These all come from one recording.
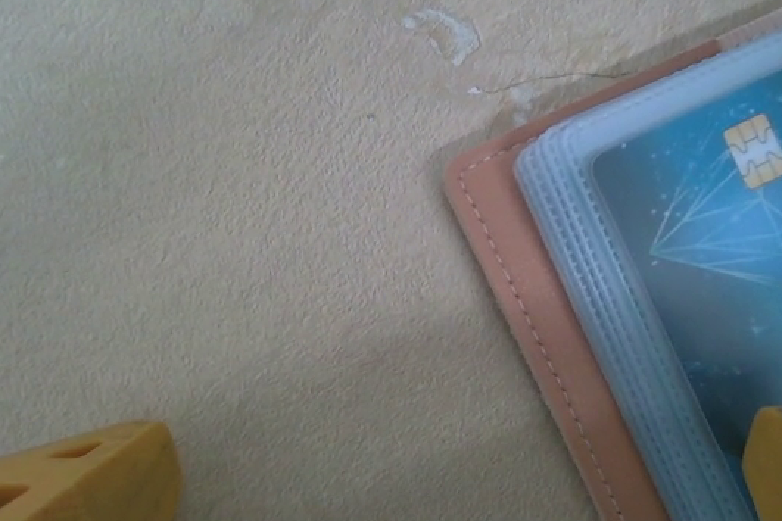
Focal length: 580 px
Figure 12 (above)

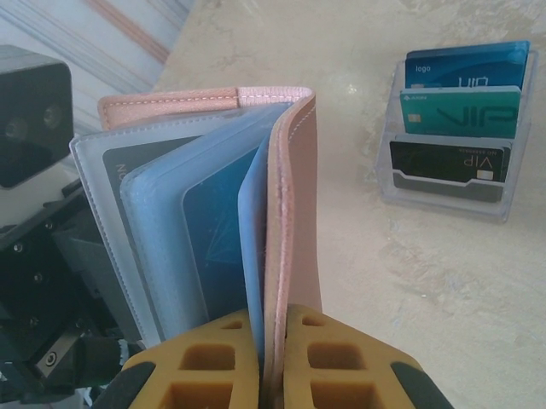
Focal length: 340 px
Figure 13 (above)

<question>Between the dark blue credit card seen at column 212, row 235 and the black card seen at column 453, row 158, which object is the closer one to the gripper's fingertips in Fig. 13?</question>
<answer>dark blue credit card</answer>
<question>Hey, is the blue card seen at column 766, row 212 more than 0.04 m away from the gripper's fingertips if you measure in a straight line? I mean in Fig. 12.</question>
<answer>Yes.</answer>
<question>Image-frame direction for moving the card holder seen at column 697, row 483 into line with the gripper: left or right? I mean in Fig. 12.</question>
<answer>left</answer>
